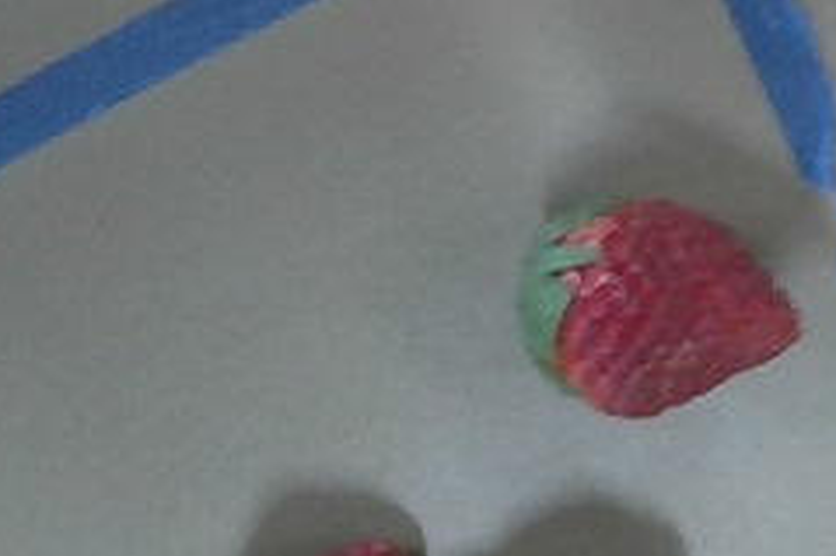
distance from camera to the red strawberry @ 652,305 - 0.22 meters
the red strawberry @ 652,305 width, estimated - 0.03 meters
